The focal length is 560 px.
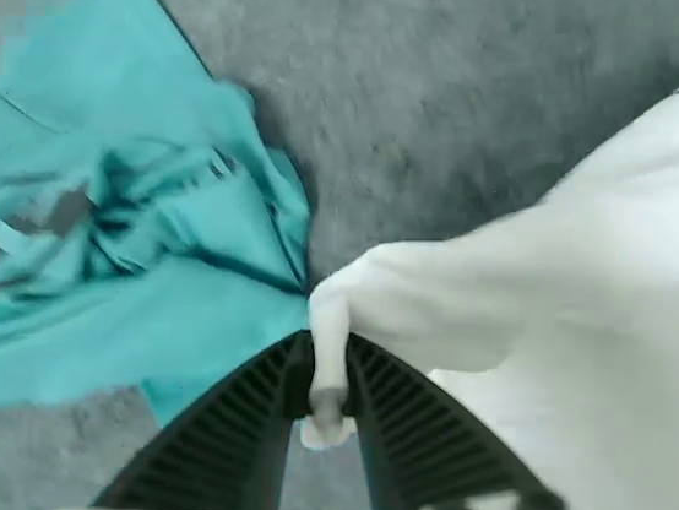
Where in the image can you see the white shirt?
(606,262)

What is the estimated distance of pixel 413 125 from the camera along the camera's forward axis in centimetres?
21.5

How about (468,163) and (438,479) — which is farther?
(468,163)

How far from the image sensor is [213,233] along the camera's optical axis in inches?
8.47

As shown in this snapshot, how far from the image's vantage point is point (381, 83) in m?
0.21

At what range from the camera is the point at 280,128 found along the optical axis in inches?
8.69

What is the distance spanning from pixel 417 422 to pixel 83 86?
199 mm

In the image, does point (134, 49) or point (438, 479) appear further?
point (134, 49)

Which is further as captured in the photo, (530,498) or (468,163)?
(468,163)

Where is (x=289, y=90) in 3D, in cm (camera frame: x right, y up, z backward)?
(-1.9, 6.4, -21.8)

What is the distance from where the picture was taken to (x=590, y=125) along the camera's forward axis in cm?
20.8

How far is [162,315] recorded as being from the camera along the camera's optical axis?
0.714 ft

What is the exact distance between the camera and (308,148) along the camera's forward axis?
0.721ft

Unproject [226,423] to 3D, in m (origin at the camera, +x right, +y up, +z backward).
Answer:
(-0.020, -0.030, -0.100)

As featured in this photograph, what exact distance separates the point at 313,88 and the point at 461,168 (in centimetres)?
6.5

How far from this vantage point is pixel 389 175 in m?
0.22

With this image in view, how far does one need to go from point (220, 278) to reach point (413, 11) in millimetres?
125

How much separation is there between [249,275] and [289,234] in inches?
0.88
